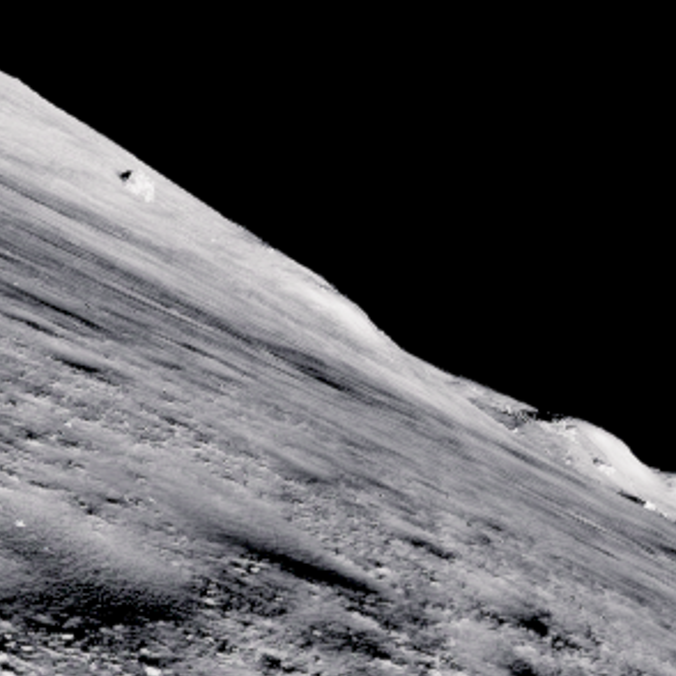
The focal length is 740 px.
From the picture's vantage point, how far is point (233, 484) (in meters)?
4.86

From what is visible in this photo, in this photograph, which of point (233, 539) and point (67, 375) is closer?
point (233, 539)

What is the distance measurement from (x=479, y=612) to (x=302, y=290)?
73393mm

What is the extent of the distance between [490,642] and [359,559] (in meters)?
0.92

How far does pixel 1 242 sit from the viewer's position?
12804mm

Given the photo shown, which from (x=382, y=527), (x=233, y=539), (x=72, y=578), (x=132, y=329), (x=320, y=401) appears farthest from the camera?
(x=320, y=401)

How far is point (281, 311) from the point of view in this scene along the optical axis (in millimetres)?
58392

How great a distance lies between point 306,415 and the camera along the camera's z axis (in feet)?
35.9

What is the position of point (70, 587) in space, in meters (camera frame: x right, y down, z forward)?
(-0.93, 0.87, 2.37)

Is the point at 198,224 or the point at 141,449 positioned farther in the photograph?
the point at 198,224

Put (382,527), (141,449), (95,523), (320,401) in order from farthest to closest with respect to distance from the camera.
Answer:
1. (320,401)
2. (382,527)
3. (141,449)
4. (95,523)

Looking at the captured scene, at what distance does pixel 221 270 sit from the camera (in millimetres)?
63260

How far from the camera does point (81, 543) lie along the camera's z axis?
9.02 ft

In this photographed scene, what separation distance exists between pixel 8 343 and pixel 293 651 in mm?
3768

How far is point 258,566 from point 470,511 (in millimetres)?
6617

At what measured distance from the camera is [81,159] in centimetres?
7134

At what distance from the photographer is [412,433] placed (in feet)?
61.1

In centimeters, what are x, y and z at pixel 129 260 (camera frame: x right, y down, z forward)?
(-906, -318, 3152)

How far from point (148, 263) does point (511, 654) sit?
1344 inches

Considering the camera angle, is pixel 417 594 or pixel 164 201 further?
pixel 164 201

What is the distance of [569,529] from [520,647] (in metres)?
10.6

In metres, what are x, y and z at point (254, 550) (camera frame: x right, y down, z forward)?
(-0.45, 1.13, 3.75)

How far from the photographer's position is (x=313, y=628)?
314cm
